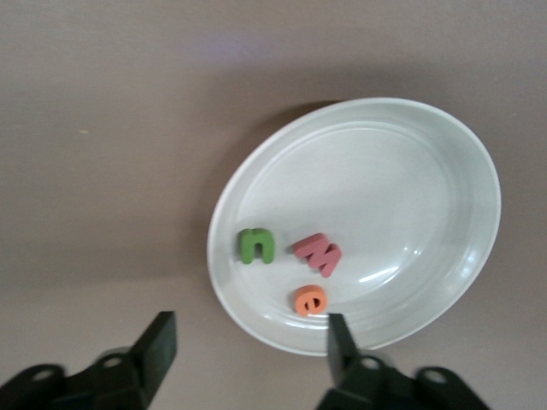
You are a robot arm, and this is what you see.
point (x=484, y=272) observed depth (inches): 11.0
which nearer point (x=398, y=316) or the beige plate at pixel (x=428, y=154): beige plate at pixel (x=428, y=154)
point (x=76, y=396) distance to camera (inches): 4.0
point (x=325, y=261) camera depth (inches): 9.4
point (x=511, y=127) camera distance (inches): 8.8
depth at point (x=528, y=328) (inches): 12.5
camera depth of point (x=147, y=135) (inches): 7.7
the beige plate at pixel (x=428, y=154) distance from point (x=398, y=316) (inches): 5.3
